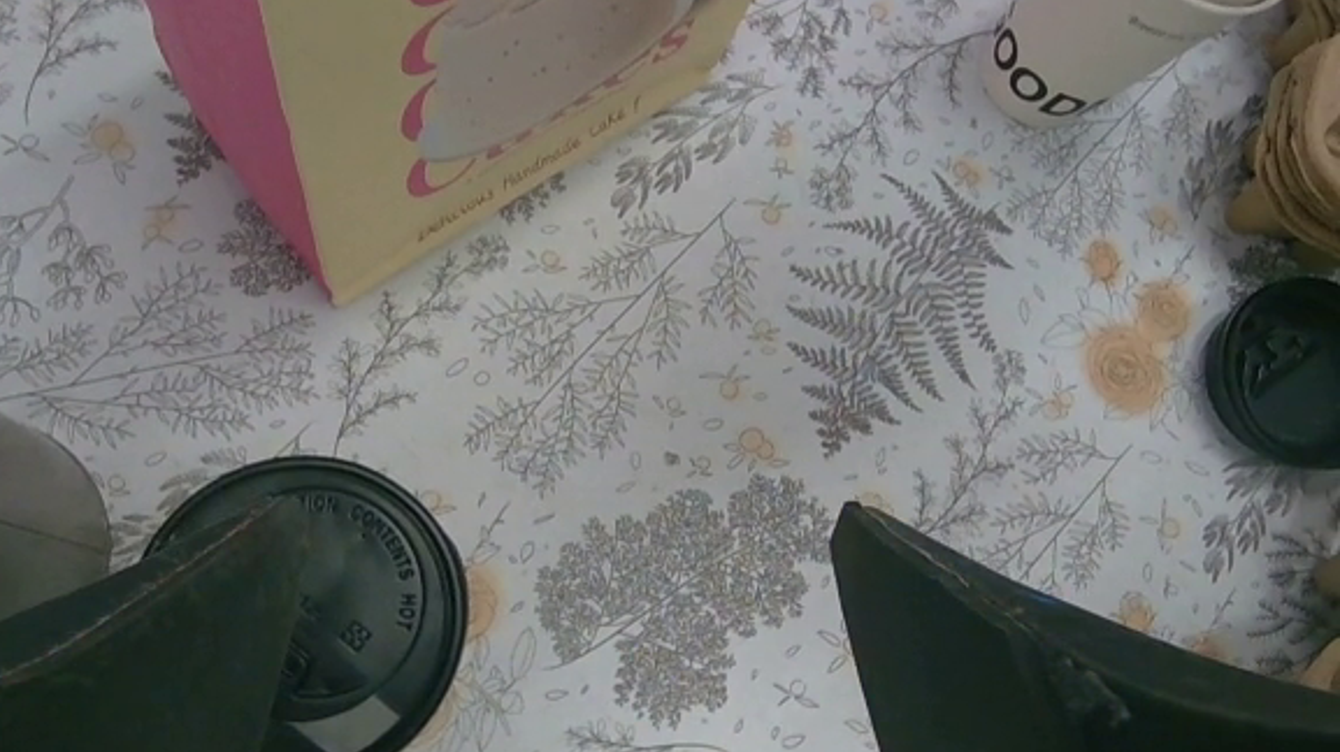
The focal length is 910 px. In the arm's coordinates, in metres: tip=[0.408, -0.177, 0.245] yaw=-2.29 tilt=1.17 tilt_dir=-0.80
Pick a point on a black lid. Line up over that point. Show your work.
Black lid: at (1276, 353)
Spot straight below the gripper: (477, 618)
Gap right in the image: about 0.378 m
Gap up in the image: about 0.127 m
Image right, in the arm's axes = (cos(yaw), sin(yaw)) = (cos(-2.29), sin(-2.29)) = (-0.659, -0.752)
Image up, in the arm's axes = (-sin(yaw), cos(yaw)) = (0.752, -0.659)
Move = gap right * image right + gap up * image up = 0.378 * (-0.659, -0.752) + 0.127 * (0.752, -0.659) = (-0.154, -0.368) m
Goal = tip + move = (0.408, -0.177) + (-0.154, -0.368) = (0.254, -0.545) m
Distance to move = sqrt((-0.154)^2 + (-0.368)^2) = 0.399 m
Lined up already (within 0.02 m)? 0.399 >= 0.02, so no
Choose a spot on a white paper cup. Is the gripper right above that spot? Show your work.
White paper cup: at (1094, 22)
Spot straight below the gripper: (477, 618)
Gap right in the image: about 0.249 m
Gap up in the image: about 0.246 m
Image right, in the arm's axes = (cos(yaw), sin(yaw)) = (cos(-2.29), sin(-2.29)) = (-0.659, -0.752)
Image up, in the arm's axes = (-sin(yaw), cos(yaw)) = (0.752, -0.659)
Move = gap right * image right + gap up * image up = 0.249 * (-0.659, -0.752) + 0.246 * (0.752, -0.659) = (0.021, -0.349) m
Goal = tip + move = (0.408, -0.177) + (0.021, -0.349) = (0.429, -0.526) m
Distance to move = sqrt(0.021^2 + (-0.349)^2) = 0.350 m
Lined up (within 0.02 m)? 0.350 >= 0.02, so no
